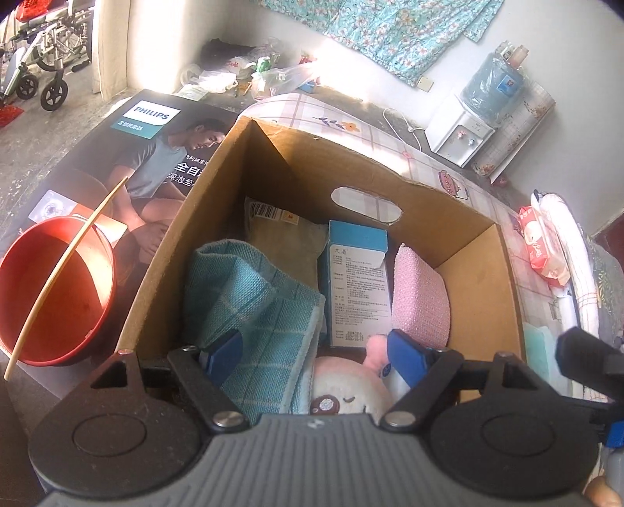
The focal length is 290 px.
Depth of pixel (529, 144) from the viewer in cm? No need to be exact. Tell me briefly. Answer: Maybe 149 cm.
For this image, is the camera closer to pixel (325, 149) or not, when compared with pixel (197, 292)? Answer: no
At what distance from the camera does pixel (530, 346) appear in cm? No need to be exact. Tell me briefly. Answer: Roughly 26 cm from the viewpoint.
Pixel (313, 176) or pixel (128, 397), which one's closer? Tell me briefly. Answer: Pixel (128, 397) is closer.
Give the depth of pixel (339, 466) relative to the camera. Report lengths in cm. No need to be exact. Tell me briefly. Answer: About 5 cm from the camera.
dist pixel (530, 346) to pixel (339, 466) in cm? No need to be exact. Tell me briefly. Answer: About 32 cm, straight-line.
